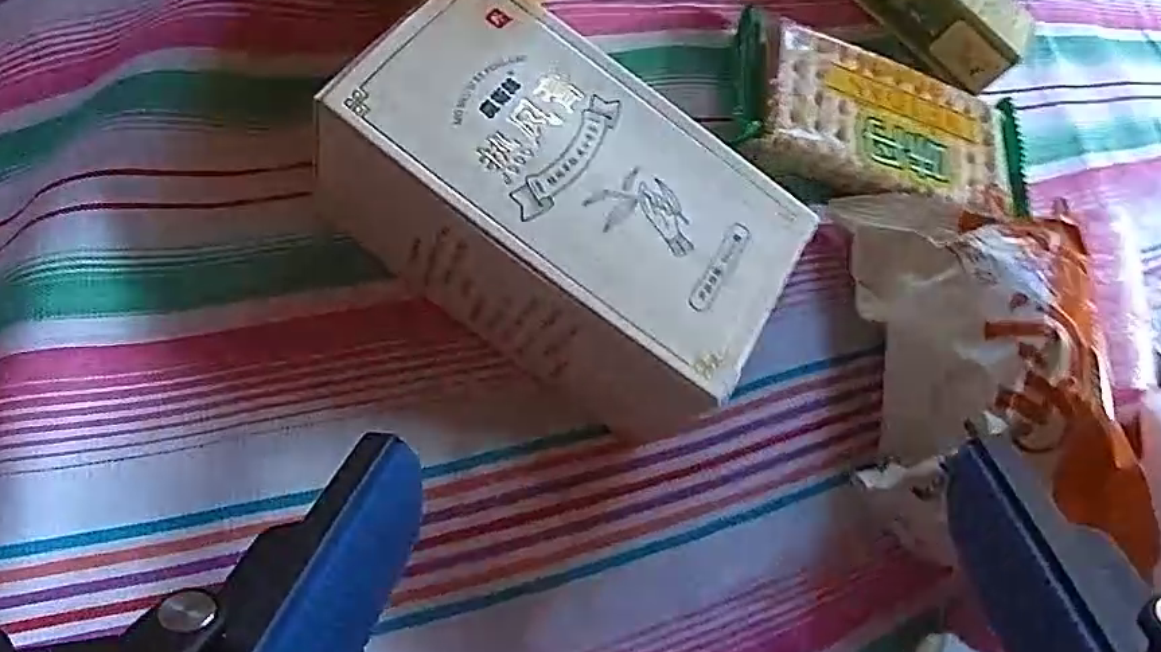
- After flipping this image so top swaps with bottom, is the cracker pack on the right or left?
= right
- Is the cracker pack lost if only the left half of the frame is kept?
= yes
